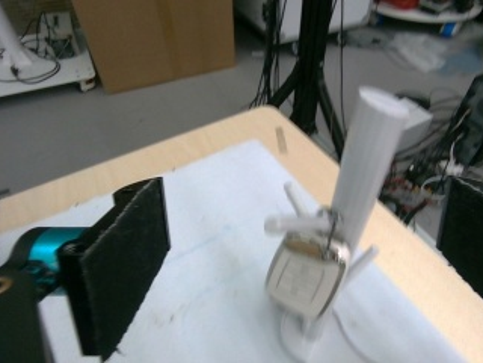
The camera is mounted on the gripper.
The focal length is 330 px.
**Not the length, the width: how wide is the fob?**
Approx. 3.9 centimeters

